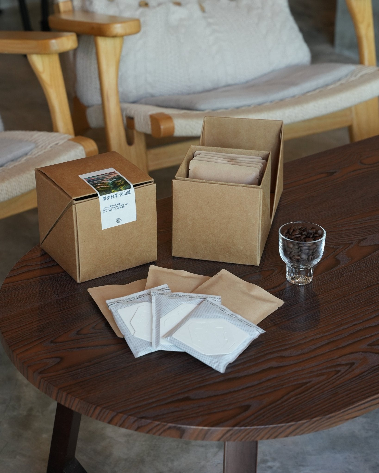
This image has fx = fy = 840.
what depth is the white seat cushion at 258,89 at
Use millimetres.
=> That's 2027 millimeters.
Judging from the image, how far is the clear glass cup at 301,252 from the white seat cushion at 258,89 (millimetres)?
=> Close to 1017 millimeters.
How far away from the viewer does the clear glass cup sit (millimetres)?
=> 1082 millimeters.
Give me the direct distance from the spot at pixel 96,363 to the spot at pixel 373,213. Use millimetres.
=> roughly 529 millimeters
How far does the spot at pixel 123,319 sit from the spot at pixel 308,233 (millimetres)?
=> Close to 272 millimeters.
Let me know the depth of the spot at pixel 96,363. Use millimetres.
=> Looks like 972 millimeters.
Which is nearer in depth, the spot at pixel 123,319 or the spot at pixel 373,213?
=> The spot at pixel 123,319, it seems.
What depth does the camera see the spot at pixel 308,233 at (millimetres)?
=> About 1103 millimeters from the camera.
